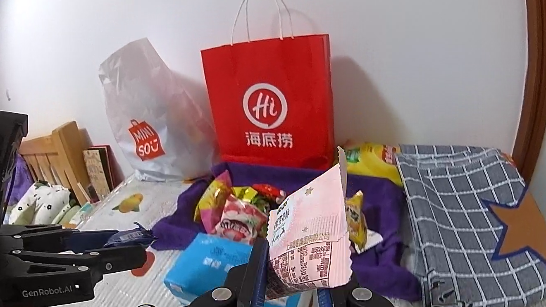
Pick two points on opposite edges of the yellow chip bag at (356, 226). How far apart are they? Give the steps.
Real span ≈ 7.6 cm
Edges: (353, 195), (359, 249)
Span in pixels = √((359 - 353)² + (249 - 195)²) = 54 px
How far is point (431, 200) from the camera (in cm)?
34.5
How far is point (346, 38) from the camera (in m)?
0.442
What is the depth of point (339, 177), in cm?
9.4
